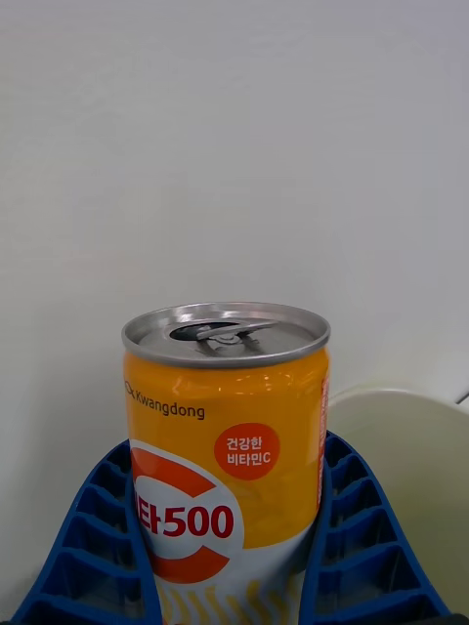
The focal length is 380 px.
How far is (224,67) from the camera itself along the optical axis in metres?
0.16

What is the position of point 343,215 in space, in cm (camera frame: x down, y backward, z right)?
(-6.3, -24.2, 7.0)

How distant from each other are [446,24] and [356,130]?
9.0 cm

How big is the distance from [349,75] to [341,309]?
0.499 ft

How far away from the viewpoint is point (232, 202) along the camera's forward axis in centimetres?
18.6

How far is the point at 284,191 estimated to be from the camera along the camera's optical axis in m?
0.20

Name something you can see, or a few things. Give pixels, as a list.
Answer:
- small slim drink can (226,439)

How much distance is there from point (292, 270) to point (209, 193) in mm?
80

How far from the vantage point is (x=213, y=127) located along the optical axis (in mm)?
164

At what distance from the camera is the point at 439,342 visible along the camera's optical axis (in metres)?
0.42

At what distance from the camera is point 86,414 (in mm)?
188

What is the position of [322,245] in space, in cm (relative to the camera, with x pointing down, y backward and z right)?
(-4.4, -24.3, 5.7)

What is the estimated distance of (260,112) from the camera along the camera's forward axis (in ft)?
0.57

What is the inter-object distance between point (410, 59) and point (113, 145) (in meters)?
0.19

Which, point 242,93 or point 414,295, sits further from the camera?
point 414,295

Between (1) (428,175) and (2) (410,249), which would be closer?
(1) (428,175)

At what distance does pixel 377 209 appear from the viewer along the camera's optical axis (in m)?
0.26

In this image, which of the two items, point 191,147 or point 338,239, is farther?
point 338,239
